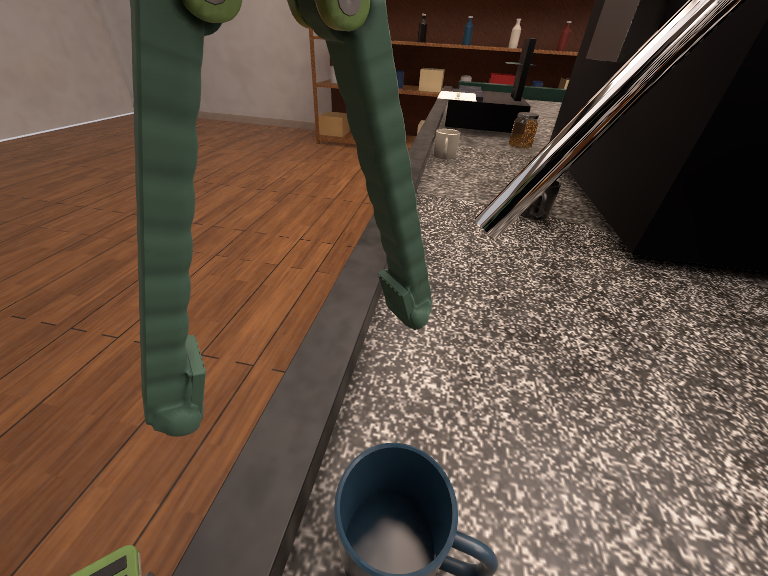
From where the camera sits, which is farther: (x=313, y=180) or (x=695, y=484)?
(x=313, y=180)

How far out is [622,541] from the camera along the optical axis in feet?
1.013

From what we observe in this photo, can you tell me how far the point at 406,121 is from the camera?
237.40 inches

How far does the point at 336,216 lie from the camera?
3.489m

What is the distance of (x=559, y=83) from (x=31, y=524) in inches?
266.78

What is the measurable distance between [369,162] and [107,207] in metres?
4.338

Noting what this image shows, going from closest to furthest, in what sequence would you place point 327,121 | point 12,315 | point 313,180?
point 12,315 → point 313,180 → point 327,121

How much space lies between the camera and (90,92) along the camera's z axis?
6.155m

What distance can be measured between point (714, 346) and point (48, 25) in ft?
28.897

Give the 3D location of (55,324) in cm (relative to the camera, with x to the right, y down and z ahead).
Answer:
(-203.6, 22.6, 206.8)

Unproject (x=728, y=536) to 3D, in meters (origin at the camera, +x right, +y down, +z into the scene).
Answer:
(0.326, 0.235, 0.316)

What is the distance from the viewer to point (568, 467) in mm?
361

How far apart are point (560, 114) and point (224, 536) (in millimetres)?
1638

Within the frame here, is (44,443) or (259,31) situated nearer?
(44,443)

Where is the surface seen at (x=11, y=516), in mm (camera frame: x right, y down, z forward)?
(-1414, 867, 1266)

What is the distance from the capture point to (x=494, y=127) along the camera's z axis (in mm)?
1618

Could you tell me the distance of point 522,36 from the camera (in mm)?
5028

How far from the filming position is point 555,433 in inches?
15.42

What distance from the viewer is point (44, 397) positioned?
1668mm

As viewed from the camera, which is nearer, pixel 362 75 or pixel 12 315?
pixel 362 75

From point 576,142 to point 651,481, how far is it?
394 millimetres

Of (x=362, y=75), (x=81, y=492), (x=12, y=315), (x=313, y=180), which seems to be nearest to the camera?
(x=362, y=75)

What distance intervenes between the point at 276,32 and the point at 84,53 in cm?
351.1
